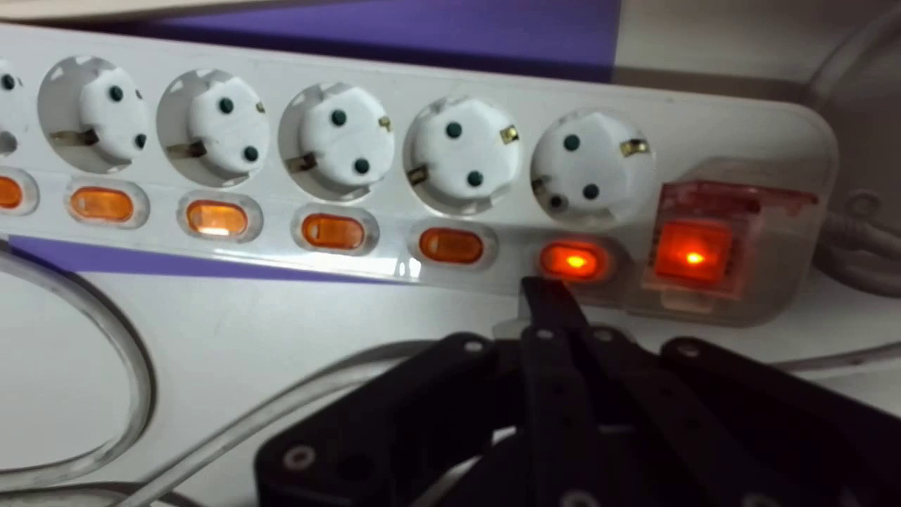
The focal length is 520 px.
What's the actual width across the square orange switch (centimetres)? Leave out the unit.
2.3

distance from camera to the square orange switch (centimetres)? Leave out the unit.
17.1

